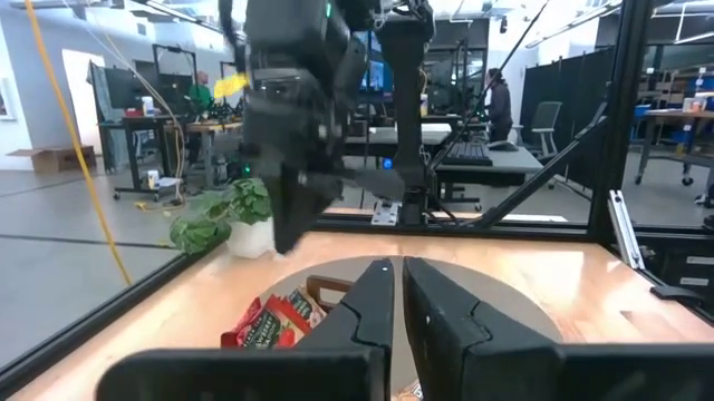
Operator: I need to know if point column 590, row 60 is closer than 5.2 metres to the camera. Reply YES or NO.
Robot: YES
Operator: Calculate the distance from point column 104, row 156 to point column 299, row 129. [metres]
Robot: 5.33 metres
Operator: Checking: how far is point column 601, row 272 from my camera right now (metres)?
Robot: 0.57 metres
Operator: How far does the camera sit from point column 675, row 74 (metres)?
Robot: 4.08 metres
